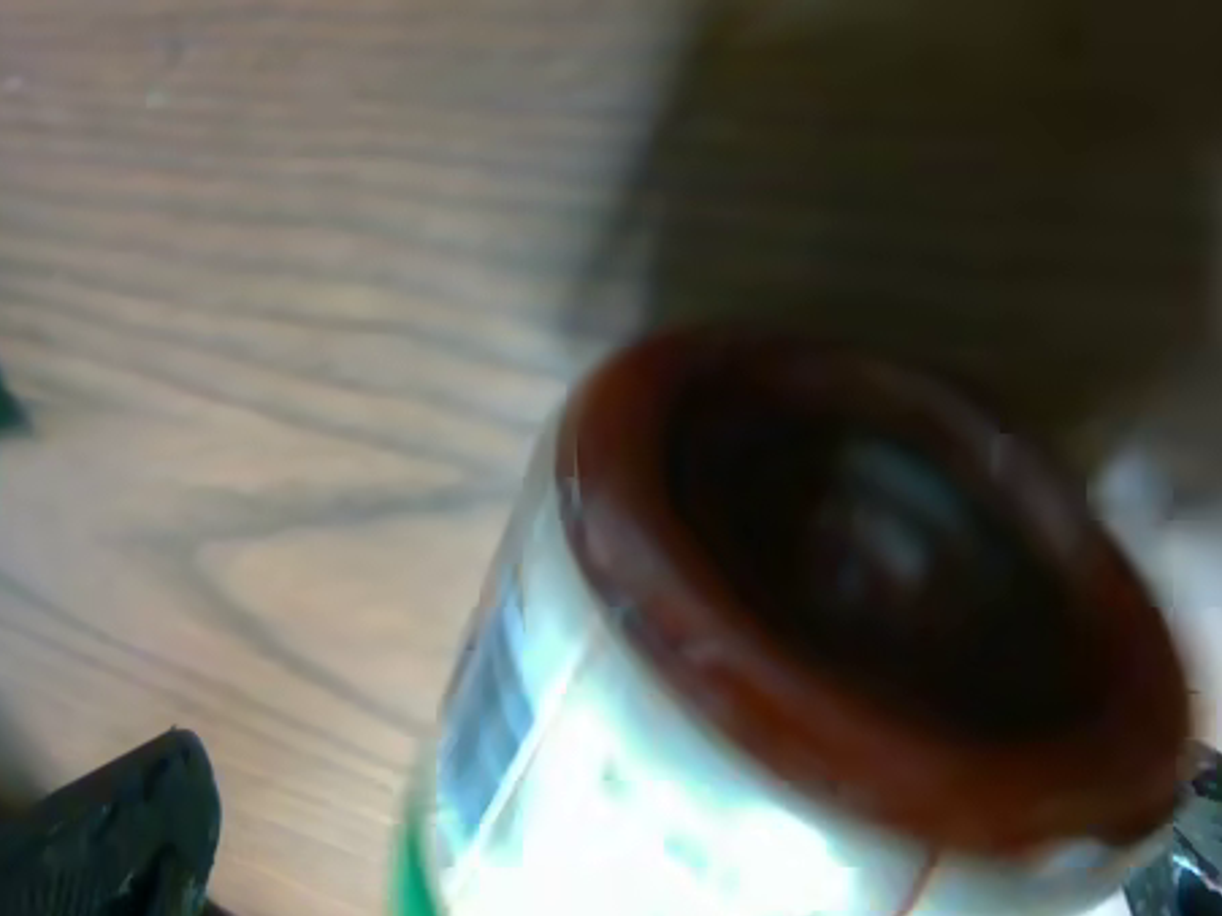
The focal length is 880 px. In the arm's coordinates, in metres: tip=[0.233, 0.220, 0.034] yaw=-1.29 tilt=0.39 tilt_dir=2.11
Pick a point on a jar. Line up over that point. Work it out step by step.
Jar: pixel (806, 760)
Spot straight below the gripper: (764, 567)
Error right in the image: about 0.019 m
Error up in the image: about 0.025 m (measured parallel to the ground, though from here the point appears below the landing spot)
Image right, in the arm's axes = (cos(yaw), sin(yaw)) = (cos(-1.29), sin(-1.29)) = (0.277, -0.961)
Image up, in the arm's axes = (-sin(yaw), cos(yaw)) = (0.961, 0.277)
Move = error right * image right + error up * image up = 0.019 * (0.277, -0.961) + 0.025 * (0.961, 0.277) = (0.029, -0.011) m
Goal = tip + move = (0.233, 0.220) + (0.029, -0.011) = (0.262, 0.209) m
Length of the move = sqrt(0.029^2 + (-0.011)^2) = 0.031 m
Lined up before the move (within 0.02 m)? 0.031 >= 0.02, so no
